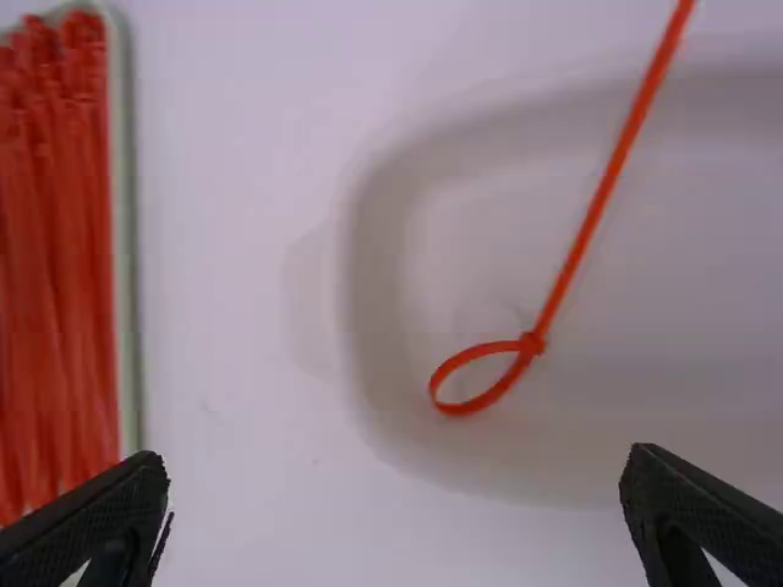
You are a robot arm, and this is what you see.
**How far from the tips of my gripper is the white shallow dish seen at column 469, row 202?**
14.4 centimeters from the fingertips.

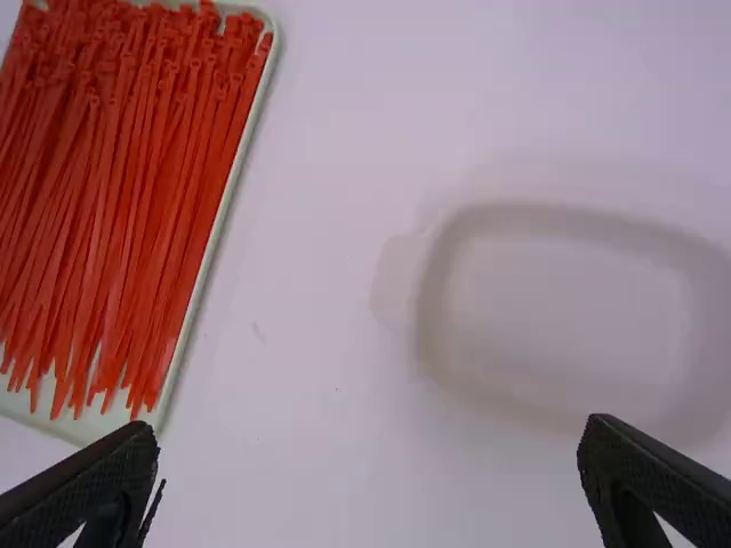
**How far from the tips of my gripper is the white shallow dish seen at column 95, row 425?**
33.7 centimeters from the fingertips.

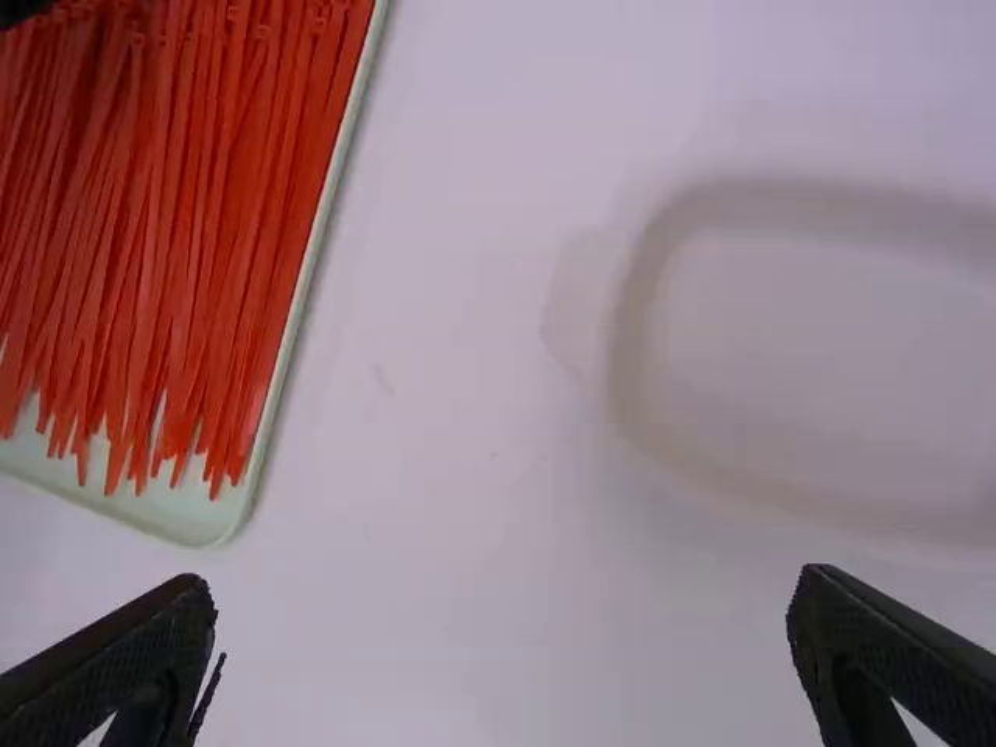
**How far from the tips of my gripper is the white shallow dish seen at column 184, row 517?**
30.8 centimeters from the fingertips.

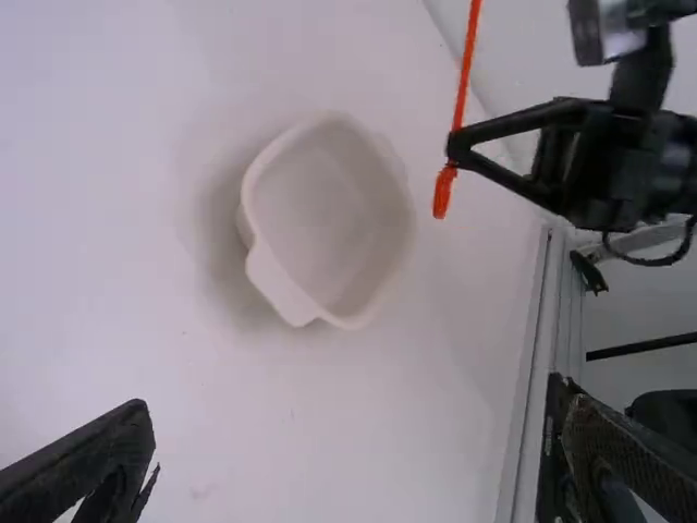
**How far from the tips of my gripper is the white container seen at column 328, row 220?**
29.7 centimeters from the fingertips.

